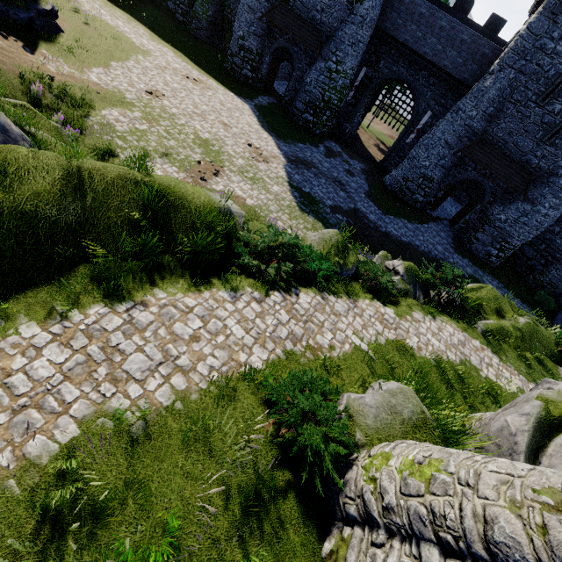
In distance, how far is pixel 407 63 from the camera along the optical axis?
2367 cm

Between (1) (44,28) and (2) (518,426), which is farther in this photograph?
(1) (44,28)

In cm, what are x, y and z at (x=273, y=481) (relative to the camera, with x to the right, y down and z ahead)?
(-13, 340, 477)

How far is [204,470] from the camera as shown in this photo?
4738mm

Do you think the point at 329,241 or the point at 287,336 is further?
the point at 329,241

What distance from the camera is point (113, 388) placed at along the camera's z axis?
4941mm

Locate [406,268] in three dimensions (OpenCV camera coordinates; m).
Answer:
(5.56, -0.57, 12.48)

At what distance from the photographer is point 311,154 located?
2302cm

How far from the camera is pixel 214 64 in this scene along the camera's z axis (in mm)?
26781

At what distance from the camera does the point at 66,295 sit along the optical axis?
561cm

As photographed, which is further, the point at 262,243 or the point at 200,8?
the point at 200,8

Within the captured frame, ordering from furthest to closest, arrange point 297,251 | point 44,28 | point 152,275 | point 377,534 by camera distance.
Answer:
1. point 44,28
2. point 297,251
3. point 152,275
4. point 377,534

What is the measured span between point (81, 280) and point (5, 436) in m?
2.89

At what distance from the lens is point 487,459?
13.2 ft

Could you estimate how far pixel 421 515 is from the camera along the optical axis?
3902 millimetres

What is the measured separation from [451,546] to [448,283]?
12.5m

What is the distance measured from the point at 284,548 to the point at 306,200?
15964mm

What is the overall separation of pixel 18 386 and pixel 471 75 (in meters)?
31.1

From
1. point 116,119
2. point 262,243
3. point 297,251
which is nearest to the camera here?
point 262,243

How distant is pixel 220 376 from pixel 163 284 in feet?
8.72

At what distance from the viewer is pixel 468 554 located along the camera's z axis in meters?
3.38

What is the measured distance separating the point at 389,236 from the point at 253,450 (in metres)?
17.7

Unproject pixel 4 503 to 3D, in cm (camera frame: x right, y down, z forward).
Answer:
(-363, 292, 369)
